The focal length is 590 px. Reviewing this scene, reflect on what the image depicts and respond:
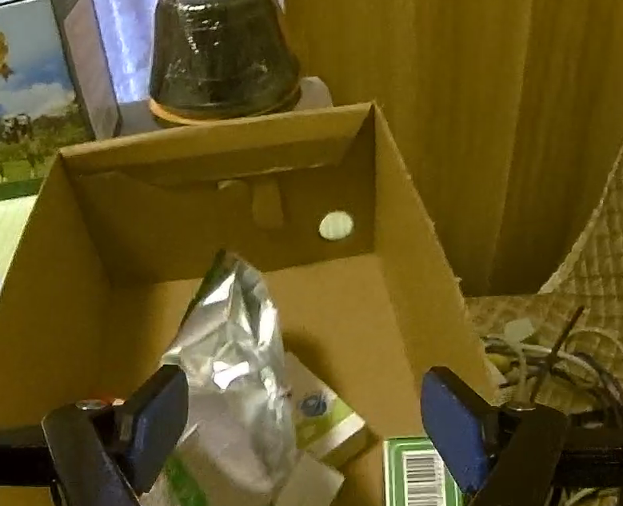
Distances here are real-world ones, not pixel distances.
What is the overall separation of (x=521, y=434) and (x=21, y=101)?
0.516 metres

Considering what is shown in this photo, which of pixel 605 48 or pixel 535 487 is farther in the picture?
pixel 605 48

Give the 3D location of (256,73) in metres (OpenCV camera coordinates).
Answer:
(-0.043, -0.139, 0.449)

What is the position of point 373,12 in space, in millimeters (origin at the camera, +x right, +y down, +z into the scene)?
(71, -275, 647)

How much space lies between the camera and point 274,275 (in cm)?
44.9

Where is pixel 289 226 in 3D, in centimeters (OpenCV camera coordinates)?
(-1.5, -1.9, 42.7)

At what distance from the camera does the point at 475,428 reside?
9.7cm

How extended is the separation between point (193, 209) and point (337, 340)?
0.133 metres

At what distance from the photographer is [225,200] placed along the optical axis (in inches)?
15.79

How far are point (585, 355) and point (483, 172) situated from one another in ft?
0.960

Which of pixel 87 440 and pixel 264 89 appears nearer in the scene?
pixel 87 440

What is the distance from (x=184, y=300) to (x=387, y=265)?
0.150 metres

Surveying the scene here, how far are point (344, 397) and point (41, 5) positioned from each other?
0.383m

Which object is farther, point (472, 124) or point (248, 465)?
point (472, 124)

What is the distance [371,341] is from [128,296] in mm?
185

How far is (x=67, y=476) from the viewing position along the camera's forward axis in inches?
2.87

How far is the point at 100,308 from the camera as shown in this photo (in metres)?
0.407

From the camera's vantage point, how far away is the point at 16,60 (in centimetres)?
45.3

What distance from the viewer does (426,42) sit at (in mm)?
680

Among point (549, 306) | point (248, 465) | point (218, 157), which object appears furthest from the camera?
point (549, 306)

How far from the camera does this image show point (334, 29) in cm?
65.6

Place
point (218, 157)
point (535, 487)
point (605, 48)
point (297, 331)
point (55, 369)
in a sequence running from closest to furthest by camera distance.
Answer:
point (535, 487) → point (55, 369) → point (218, 157) → point (297, 331) → point (605, 48)

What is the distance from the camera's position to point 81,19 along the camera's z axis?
19.89 inches
